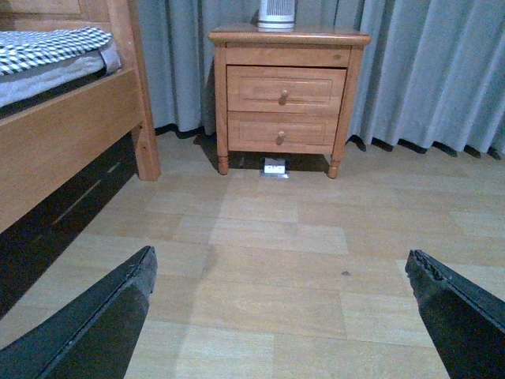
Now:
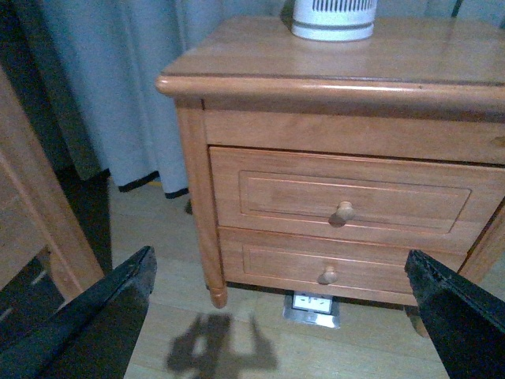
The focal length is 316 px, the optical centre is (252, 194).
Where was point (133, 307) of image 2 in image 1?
on the gripper
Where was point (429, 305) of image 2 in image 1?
on the gripper
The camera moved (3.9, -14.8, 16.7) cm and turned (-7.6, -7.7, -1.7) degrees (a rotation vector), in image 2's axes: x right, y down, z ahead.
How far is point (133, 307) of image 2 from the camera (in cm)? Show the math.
In image 1: it moves with the camera, so can't triangulate
Estimated depth ≈ 8.7 cm
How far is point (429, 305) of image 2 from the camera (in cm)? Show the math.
In image 1: it moves with the camera, so can't triangulate
Estimated depth ≈ 9.0 cm
